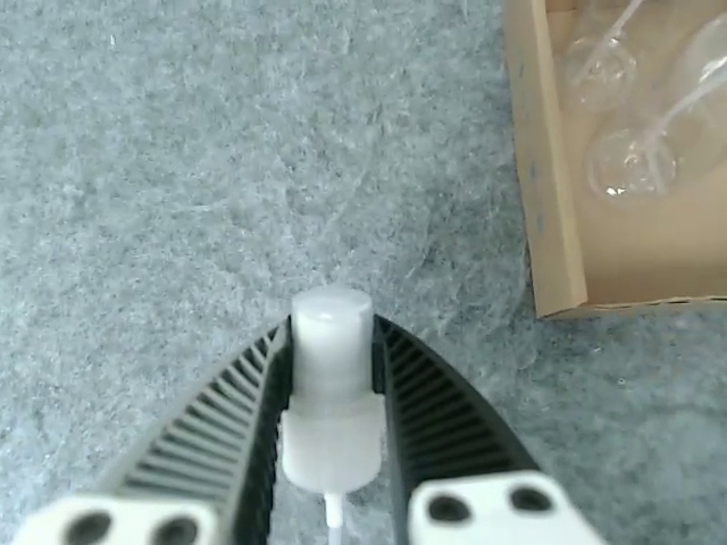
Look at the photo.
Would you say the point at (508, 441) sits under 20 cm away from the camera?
Yep

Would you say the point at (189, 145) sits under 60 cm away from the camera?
Yep

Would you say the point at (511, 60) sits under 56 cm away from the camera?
Yep

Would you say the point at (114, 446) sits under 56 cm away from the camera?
Yep

